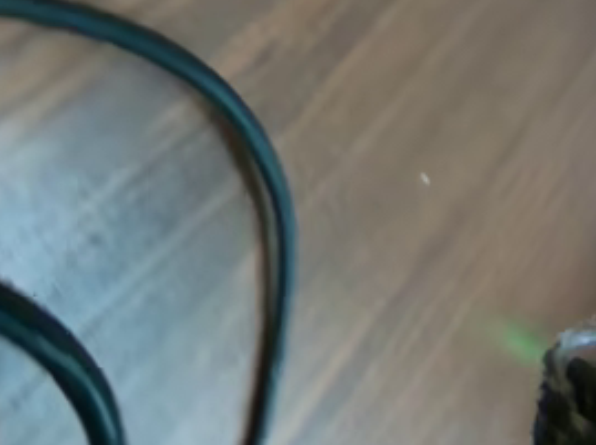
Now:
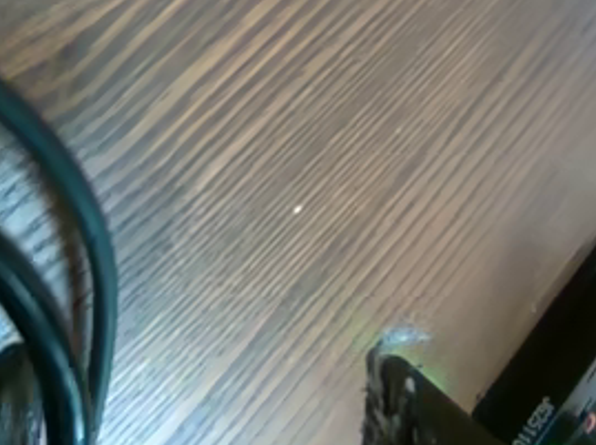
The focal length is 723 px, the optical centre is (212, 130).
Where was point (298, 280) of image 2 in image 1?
[427, 243]
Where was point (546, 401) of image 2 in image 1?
out of view
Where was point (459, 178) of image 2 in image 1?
[558, 152]
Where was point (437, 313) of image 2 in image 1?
[548, 280]
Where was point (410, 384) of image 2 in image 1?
on the gripper
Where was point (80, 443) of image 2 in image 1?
[274, 372]
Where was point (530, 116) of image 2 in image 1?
out of view
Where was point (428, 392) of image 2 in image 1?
on the gripper
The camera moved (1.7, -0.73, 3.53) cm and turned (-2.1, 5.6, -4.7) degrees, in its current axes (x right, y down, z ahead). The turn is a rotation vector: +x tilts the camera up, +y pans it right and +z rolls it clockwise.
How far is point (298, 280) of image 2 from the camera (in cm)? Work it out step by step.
In image 1: (427, 243)
Lens distortion: small
Corrected for the turn = (427, 243) rotated by (2.1, -5.6, 4.7) degrees = (343, 228)
Disparity in y = 228 - 280 = -52 px
Pixels from centre = 228 - 130 = 98 px
Depth = (focal length * move down - pixels from centre * move ahead) / disparity = (723 * (-0.73) - 98 * 3.53) / (-52) = (-527.79 - 345.94) / (-52) = -873.73 / (-52) = 16.8 cm
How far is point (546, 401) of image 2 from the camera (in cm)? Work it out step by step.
In image 1: out of view, so can't triangulate
Depth by eye ≈ 32.4 cm
